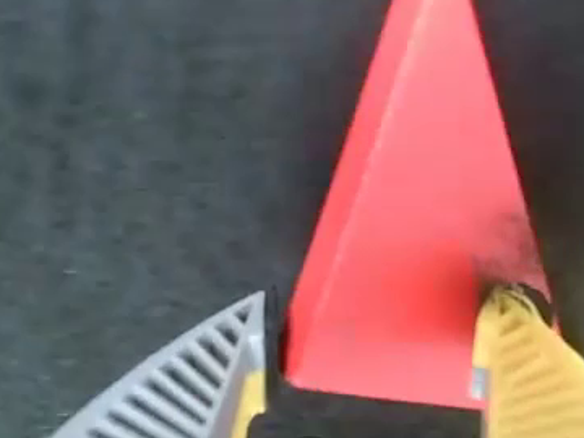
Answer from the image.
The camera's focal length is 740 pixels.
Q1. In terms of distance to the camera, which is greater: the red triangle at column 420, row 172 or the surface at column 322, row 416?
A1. Looks like the surface at column 322, row 416.

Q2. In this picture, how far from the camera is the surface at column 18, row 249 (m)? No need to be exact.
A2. The surface at column 18, row 249 sits about 0.13 meters away.

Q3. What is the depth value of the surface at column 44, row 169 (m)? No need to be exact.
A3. Roughly 0.12 meters from the viewpoint.

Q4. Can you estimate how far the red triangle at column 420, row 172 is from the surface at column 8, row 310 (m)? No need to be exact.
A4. Somewhere around 0.08 meters.

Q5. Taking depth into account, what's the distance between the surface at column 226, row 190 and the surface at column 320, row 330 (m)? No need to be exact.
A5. approx 0.03 meters

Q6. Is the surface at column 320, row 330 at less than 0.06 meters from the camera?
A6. no

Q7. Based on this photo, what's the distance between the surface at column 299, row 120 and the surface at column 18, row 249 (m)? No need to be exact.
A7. My estimate is 0.05 meters.

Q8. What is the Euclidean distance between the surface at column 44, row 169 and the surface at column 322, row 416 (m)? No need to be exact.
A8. About 0.07 meters, straight-line.

